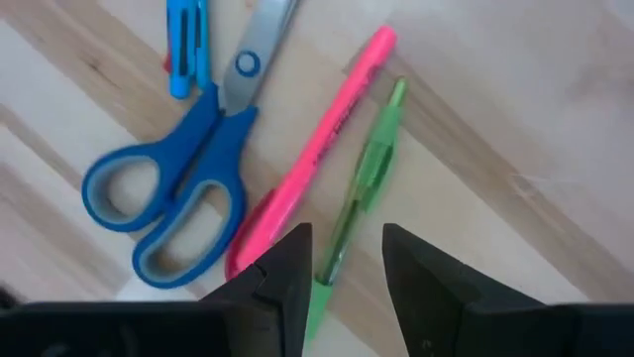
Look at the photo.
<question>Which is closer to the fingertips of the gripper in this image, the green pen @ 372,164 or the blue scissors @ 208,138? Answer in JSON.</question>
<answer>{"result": "green pen"}</answer>
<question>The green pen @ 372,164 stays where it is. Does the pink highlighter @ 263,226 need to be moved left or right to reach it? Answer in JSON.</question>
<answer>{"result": "right"}</answer>
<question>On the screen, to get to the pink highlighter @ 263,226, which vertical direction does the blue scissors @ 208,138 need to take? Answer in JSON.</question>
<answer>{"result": "down"}</answer>
